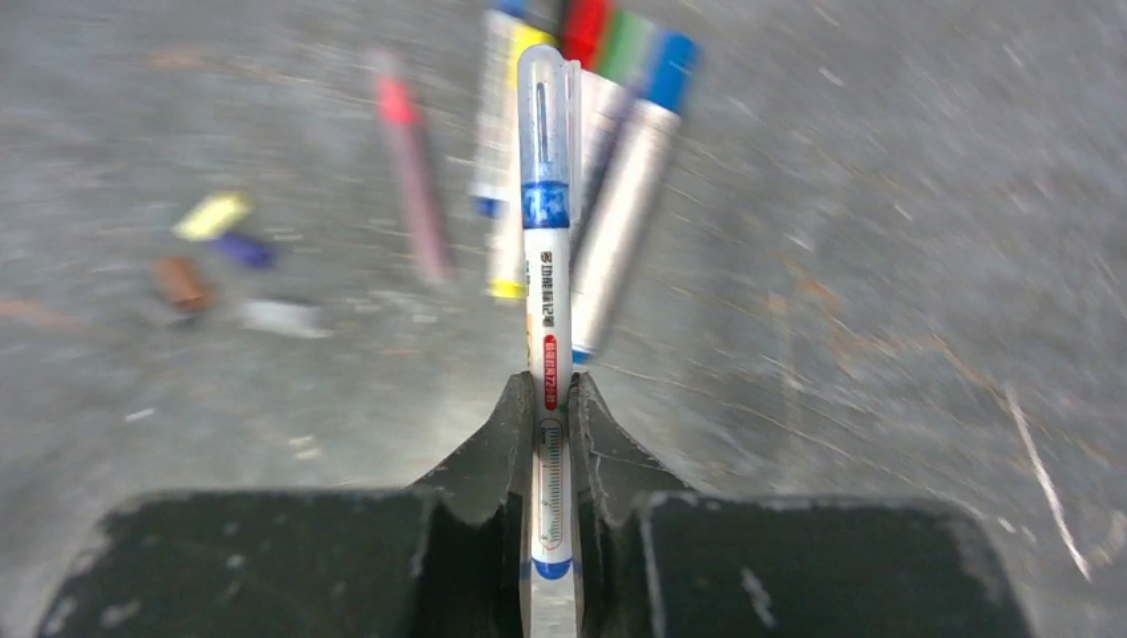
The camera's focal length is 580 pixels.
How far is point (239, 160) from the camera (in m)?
0.30
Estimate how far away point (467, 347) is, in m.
0.27
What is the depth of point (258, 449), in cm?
29.2
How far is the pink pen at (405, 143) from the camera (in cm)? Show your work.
Actual size ≈ 12.2 cm
Edge pixels: (384, 50), (438, 282)
Apparent size = √((438 − 384)² + (282 − 50)²) = 238 px
Distance from the camera = focal length × actual size ÷ apparent size = 580 × 12.2 ÷ 238 = 29.7 cm
